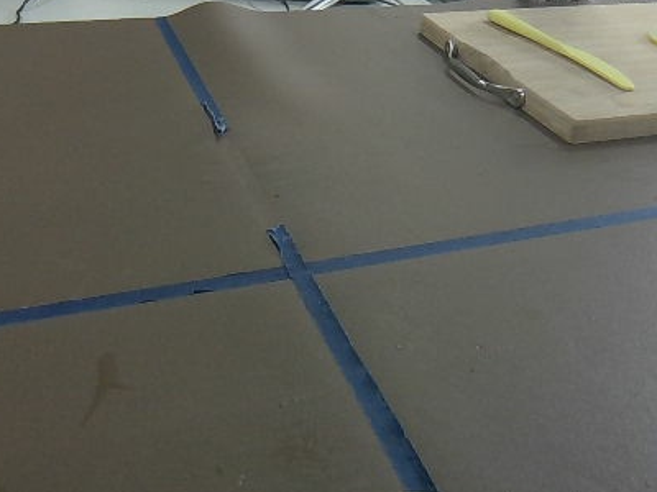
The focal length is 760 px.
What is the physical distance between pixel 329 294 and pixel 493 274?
0.267ft

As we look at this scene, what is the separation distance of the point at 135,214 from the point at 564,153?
266 mm

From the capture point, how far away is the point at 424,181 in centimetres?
44.1

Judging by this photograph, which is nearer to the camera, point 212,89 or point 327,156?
point 327,156

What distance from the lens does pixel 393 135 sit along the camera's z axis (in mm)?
491

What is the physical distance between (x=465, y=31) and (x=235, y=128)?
246 mm

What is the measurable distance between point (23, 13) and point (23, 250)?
753mm

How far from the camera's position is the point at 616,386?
0.30 m

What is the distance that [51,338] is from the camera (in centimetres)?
31.1

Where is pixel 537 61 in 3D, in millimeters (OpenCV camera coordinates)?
(159, -140, 577)

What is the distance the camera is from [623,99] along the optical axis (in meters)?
0.52

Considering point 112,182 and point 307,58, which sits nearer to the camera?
point 112,182

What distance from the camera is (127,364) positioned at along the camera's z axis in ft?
0.98

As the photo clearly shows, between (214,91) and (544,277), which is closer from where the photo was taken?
(544,277)

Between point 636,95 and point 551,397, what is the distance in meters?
0.31

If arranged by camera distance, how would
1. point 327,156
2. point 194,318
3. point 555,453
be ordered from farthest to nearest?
point 327,156 > point 194,318 > point 555,453

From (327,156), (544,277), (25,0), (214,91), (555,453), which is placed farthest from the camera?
(25,0)

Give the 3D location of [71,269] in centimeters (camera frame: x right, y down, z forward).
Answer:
(-11.7, 1.1, 35.2)

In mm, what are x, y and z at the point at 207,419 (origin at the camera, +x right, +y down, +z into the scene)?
(-44, 63, 278)

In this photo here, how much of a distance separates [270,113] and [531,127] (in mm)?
176

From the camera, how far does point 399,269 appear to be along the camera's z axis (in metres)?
0.36

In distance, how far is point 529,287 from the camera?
0.36 metres

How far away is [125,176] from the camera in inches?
16.86
